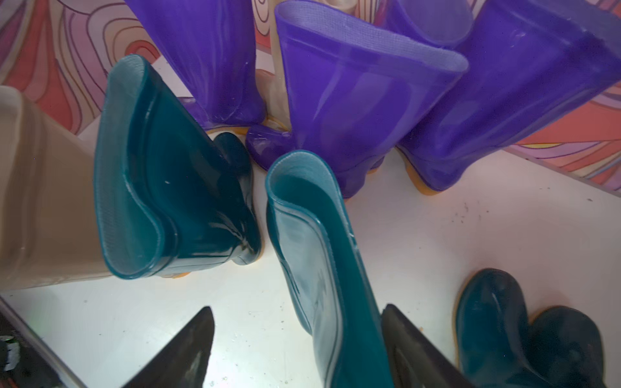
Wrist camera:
The side of the image the dark teal rain boot at column 490, row 314 must move toward to reach the end teal boot at column 311, row 233 is the left.
camera-frame move from the dark teal rain boot at column 490, row 314 to the purple boot at column 365, row 78: 20.2 cm to the left, 25.8 cm up and 9.4 cm back
Vertical direction of the end teal boot at column 311, row 233 from the dark teal rain boot at column 490, row 314 in the frame: up
Distance to the camera of the end teal boot at column 311, row 233, compared with the dark teal rain boot at column 490, row 314: closer.
